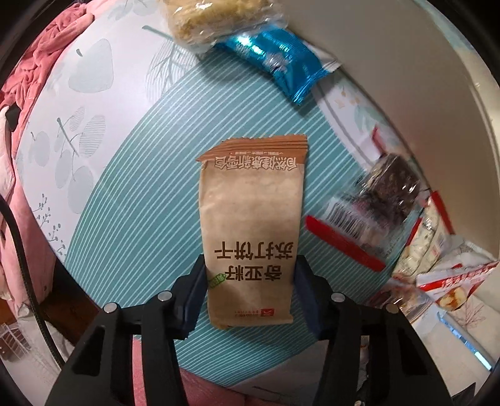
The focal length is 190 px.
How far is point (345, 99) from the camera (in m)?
0.10
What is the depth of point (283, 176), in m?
0.10
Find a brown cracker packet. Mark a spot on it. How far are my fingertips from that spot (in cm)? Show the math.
Where the fingertips would meet: pixel (248, 261), depth ≈ 13.1 cm
Brown cracker packet: pixel (252, 219), depth ≈ 9.9 cm
Forward = object depth − fingertip depth = 9.9 − 13.1 = -3.2 cm
Right of the fingertips ≈ 0.2 cm
Down from the fingertips ≈ -3.1 cm
Total distance = √(forward² + right² + down²) = √((-3.2)² + 0.2² + (-3.1)²) = 4.5 cm
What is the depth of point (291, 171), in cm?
9.7
